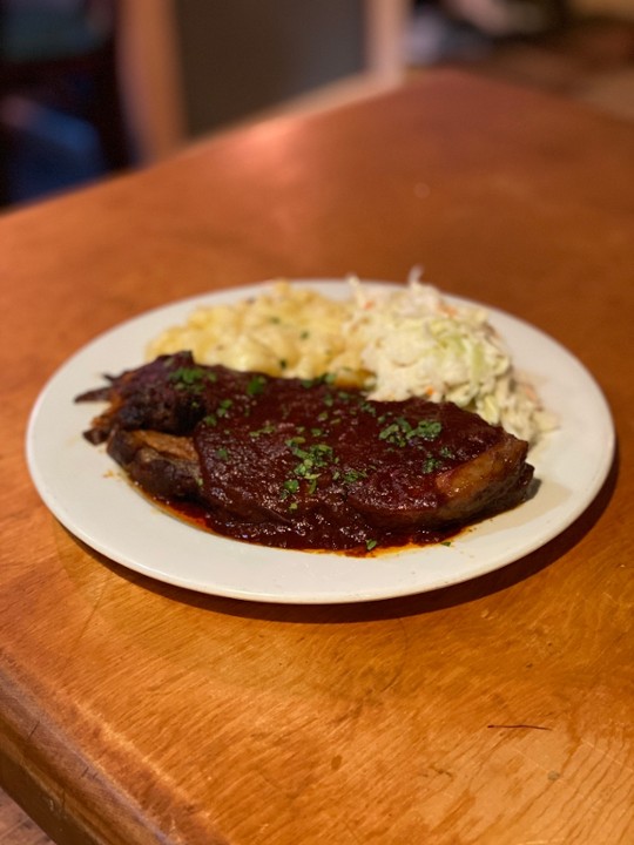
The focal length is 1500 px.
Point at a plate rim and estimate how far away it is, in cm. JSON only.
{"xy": [247, 549], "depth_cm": 71.8}
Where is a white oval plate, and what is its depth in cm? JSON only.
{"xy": [304, 570], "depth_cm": 70.2}
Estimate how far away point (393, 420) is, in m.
0.761
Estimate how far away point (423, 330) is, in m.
0.821
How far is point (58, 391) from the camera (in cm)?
84.3
